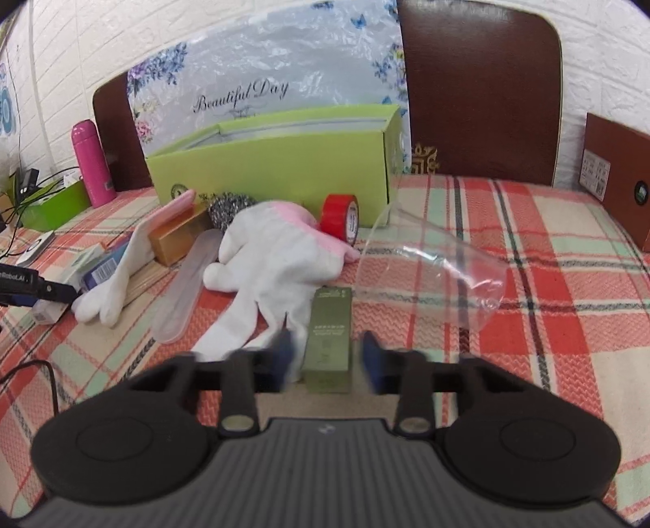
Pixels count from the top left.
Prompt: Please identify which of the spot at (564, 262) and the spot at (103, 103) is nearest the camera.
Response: the spot at (564, 262)

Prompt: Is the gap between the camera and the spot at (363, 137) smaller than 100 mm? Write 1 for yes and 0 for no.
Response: 0

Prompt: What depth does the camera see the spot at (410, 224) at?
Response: 170 mm

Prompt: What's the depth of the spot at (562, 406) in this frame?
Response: 49 mm

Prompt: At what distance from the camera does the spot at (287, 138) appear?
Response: 239 mm

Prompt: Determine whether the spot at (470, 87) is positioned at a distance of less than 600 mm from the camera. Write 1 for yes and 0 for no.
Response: 1

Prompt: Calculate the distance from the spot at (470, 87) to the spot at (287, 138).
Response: 245 mm

